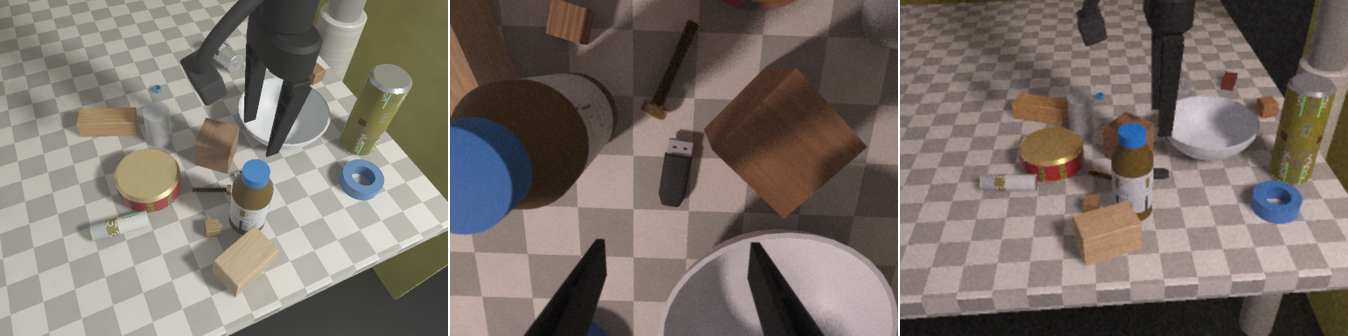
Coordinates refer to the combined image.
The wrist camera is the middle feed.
Q: Work out how far the plug at 676,172 is from the block at 782,138.
a. 44 millimetres
b. 68 millimetres
A: b
Q: Distance of the block at 782,138 from the lens?
a. 150 millimetres
b. 69 millimetres
A: a
Q: Estimate the camera's range to the plug at 676,172.
a. 195 millimetres
b. 134 millimetres
A: a
Q: Depth estimate for the bowl at 807,268, please.
a. 221 millimetres
b. 88 millimetres
c. 140 millimetres
A: a
Q: What's the straight distance from the bottle at 523,145 over to the bolt at 660,95?
a. 96 millimetres
b. 334 millimetres
c. 179 millimetres
d. 52 millimetres
A: a
Q: Say how far point 458,45 is from the bowl at 807,268.
a. 438 millimetres
b. 229 millimetres
A: b
